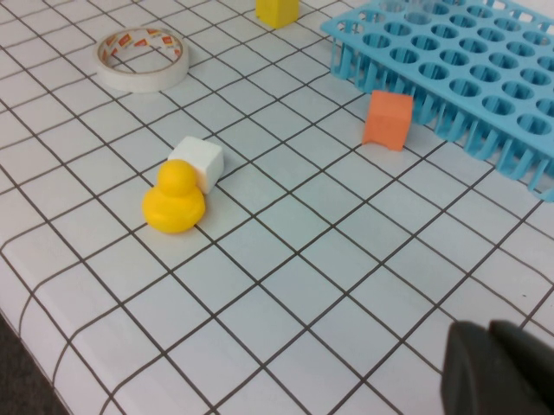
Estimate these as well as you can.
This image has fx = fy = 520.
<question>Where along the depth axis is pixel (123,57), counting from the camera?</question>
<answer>57.0 cm</answer>
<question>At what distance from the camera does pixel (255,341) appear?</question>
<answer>33.4 cm</answer>
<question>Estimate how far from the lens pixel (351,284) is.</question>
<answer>36.8 cm</answer>
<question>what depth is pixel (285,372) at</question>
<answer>32.1 cm</answer>
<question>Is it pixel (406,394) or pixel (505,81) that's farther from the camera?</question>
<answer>pixel (505,81)</answer>
